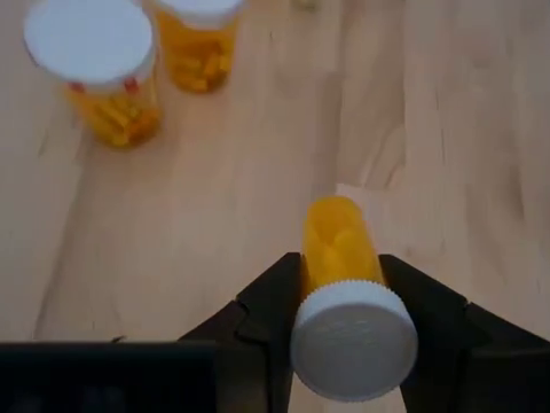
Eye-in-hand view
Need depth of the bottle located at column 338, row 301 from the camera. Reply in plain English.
The distance from the camera to the bottle located at column 338, row 301 is 2.7 in.
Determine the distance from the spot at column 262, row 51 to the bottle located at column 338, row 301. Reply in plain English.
The segment joining the spot at column 262, row 51 and the bottle located at column 338, row 301 has a length of 8.4 in.
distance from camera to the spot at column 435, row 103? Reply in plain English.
Along the camera's viewing axis, the spot at column 435, row 103 is 10.3 in out.
